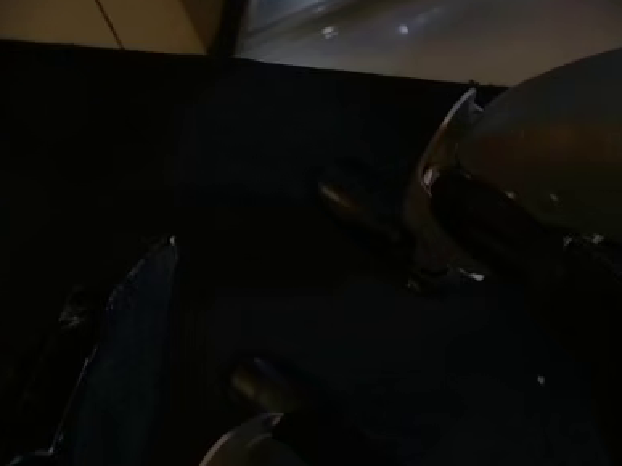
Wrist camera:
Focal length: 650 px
How far does the camera sit from the surface at 150,44?
A. 70.7 cm
B. 40.4 cm
C. 123.8 cm
Answer:
A
how far behind the surface at 110,363, depth-wise, is the surface at 219,4?
A. 22.9 cm
B. 48.0 cm
Answer:
B
Quick one: depth of the surface at 335,52?
A. 112.0 cm
B. 74.0 cm
Answer:
B
the depth at the surface at 97,315?
A. 8.4 cm
B. 4.4 cm
Answer:
A
Determine whether the surface at 164,52 is located at a distance greater than 170 cm from the camera.
A. No
B. Yes
Answer:
A
